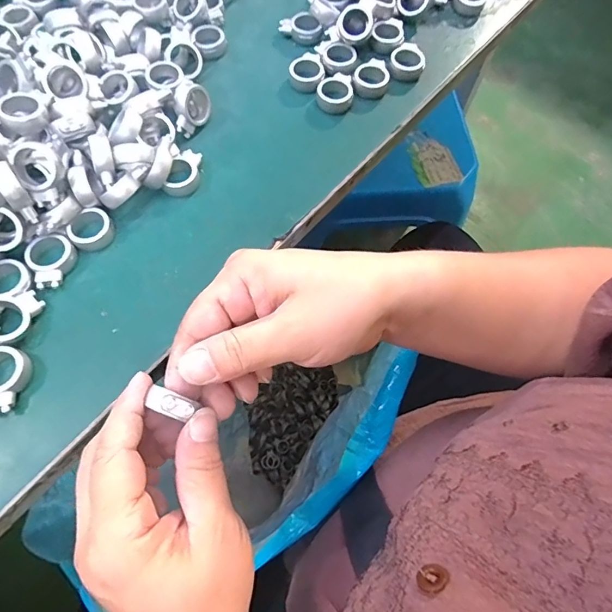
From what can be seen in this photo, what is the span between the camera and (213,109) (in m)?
0.310

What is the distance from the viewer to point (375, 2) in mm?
325

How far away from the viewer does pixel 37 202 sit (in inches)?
9.79

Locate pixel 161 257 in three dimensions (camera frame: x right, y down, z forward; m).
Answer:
(-0.087, -0.029, 0.263)

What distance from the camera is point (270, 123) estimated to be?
0.309m

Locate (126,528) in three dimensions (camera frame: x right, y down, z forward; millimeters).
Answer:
(-71, 88, 171)

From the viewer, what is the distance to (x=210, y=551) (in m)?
0.181

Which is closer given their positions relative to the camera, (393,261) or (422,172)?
(393,261)

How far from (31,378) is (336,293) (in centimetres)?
17.2

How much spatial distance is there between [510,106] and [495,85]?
8.0 cm

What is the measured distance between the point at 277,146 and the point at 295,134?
18 mm

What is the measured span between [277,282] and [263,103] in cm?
18.5

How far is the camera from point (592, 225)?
115.0 centimetres

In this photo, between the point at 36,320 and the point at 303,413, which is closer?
the point at 36,320

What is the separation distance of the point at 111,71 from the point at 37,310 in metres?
0.167

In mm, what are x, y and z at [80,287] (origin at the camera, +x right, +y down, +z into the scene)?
(-132, -11, 255)

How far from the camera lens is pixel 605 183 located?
3.960 feet

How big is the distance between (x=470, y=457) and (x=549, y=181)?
4.193 feet

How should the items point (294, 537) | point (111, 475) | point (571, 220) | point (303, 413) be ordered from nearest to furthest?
point (111, 475) < point (294, 537) < point (303, 413) < point (571, 220)

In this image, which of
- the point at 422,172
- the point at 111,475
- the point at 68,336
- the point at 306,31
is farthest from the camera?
the point at 422,172

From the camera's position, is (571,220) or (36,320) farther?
(571,220)

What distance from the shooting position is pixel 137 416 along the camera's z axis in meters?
0.194

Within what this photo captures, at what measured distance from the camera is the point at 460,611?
167 millimetres
